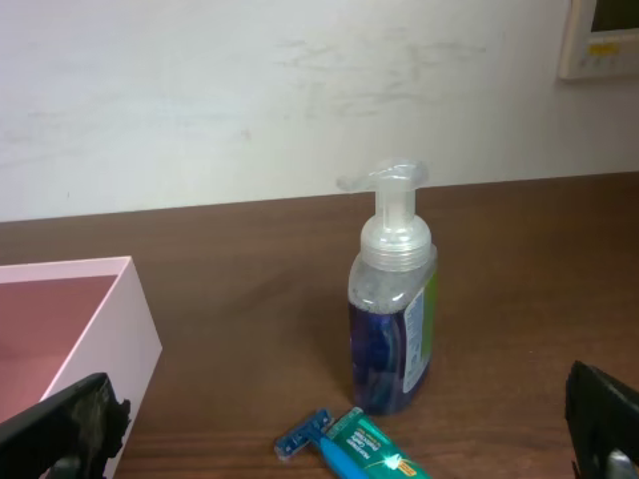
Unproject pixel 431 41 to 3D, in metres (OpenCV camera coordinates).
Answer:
(0.141, -0.248, 0.537)

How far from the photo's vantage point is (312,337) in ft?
1.21

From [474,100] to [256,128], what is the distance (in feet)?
0.97

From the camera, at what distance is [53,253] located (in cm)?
53.2

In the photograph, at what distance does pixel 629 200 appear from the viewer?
553 mm

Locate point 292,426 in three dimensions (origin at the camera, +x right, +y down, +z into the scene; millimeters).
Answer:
(-19, 127, 293)

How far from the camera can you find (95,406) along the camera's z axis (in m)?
0.08

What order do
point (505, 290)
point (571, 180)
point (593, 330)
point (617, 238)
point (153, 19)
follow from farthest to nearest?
1. point (571, 180)
2. point (153, 19)
3. point (617, 238)
4. point (505, 290)
5. point (593, 330)

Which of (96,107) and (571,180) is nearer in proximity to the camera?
(96,107)

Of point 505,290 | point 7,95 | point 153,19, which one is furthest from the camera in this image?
point 7,95

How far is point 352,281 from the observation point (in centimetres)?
26.6

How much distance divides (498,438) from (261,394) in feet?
0.54

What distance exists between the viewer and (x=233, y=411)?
308 millimetres

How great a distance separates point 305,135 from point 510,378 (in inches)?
15.83

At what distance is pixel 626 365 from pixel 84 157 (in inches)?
25.61

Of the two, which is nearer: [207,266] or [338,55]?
[207,266]

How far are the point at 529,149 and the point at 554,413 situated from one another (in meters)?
0.43

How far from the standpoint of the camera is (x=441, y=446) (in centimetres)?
27.3

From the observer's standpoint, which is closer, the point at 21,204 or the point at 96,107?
the point at 96,107

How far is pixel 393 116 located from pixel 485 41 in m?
0.14

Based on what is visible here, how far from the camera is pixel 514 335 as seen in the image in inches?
13.94

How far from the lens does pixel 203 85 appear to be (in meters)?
0.56

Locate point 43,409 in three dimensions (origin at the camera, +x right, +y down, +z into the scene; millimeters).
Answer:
(-47, 29, 73)
